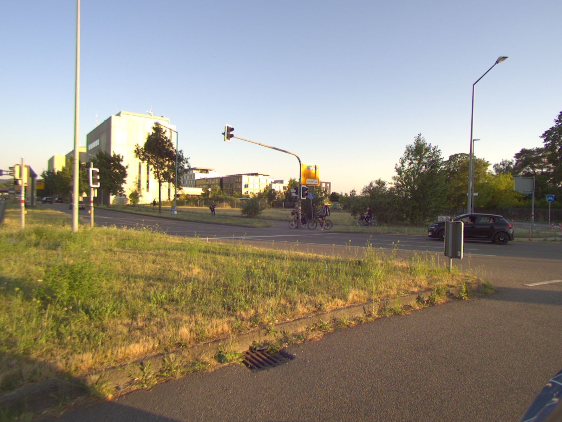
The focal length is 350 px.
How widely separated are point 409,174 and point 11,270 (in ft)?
94.8

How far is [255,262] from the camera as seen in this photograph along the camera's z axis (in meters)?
7.72

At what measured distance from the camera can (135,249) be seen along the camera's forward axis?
31.0ft

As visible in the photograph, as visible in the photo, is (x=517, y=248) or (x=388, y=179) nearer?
(x=517, y=248)

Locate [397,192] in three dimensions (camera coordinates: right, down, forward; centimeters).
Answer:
(1021, -156, 3056)

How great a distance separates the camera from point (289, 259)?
826 centimetres

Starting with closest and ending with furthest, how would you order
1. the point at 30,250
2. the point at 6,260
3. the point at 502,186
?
the point at 6,260 → the point at 30,250 → the point at 502,186

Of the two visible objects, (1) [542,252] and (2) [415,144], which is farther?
(2) [415,144]

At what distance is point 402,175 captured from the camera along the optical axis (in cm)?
3016

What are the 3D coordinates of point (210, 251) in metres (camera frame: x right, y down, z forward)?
(-1.83, 1.03, 9.10)

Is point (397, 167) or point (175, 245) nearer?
point (175, 245)

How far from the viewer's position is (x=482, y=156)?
77020mm

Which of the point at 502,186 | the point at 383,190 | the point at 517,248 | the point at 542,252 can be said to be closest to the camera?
the point at 542,252

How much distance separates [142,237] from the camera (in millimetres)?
11358

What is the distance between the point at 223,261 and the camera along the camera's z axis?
773 centimetres

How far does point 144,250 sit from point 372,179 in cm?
2523

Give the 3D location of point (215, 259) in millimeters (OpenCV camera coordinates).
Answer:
(-1485, 1048, 7940)

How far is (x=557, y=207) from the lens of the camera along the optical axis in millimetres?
52201

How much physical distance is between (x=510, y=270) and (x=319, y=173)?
18187 mm

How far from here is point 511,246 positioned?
1517cm

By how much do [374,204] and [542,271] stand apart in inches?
840

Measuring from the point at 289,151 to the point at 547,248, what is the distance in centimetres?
1556

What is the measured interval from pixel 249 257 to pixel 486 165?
80.1 metres
